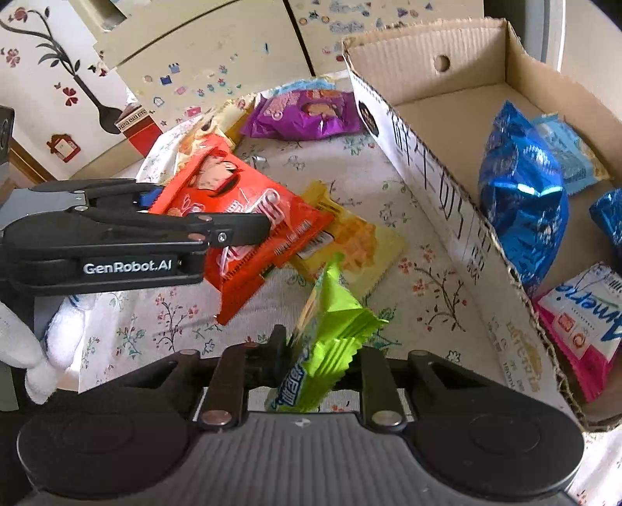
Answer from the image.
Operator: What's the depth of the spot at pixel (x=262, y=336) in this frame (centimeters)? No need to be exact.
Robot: 19cm, roughly.
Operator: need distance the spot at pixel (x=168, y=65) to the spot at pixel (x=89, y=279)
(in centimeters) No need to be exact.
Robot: Estimated: 39cm.
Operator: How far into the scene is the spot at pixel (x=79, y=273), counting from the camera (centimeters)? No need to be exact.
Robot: It's 8cm away.
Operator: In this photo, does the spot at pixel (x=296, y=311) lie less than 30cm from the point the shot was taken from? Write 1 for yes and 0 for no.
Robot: 1
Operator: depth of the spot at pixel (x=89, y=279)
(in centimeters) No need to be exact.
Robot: Maybe 8cm.
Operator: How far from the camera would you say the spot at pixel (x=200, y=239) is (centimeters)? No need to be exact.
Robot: Maybe 11cm.
